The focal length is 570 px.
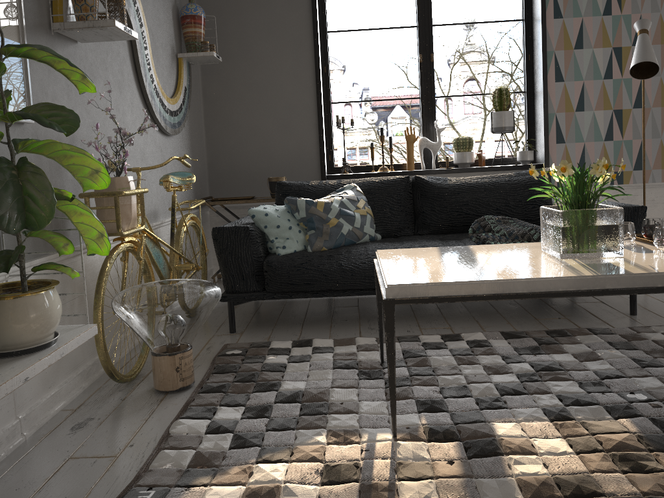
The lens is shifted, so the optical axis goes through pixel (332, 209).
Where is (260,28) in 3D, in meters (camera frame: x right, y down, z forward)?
(-0.57, -1.45, 4.60)

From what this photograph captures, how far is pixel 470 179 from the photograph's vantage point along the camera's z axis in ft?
11.9

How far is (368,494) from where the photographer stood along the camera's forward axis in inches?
59.0

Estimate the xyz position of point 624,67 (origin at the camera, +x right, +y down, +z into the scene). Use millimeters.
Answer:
(2314, -1128, 4535)

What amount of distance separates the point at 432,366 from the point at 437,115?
33832 mm

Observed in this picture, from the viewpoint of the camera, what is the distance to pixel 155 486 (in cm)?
160

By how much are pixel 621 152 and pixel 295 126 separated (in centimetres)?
262

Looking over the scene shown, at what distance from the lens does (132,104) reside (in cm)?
317

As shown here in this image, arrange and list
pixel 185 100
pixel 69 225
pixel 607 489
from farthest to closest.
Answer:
pixel 185 100 → pixel 69 225 → pixel 607 489

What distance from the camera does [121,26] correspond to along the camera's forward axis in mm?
2372

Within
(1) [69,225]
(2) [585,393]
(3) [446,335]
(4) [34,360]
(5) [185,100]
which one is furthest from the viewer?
(5) [185,100]

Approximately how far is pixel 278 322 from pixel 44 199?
189cm

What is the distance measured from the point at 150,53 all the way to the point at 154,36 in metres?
0.26

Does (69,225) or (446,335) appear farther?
(446,335)

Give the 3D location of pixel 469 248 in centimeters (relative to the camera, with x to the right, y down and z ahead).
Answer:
(56, 16, 236)

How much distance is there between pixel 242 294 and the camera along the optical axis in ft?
10.1

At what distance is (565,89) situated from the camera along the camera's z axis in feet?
15.0

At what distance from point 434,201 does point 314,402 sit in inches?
69.9

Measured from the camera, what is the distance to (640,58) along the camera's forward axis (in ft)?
11.5

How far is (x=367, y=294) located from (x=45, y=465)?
1.69m

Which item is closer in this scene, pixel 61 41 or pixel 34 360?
pixel 34 360

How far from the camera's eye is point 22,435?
1958 millimetres
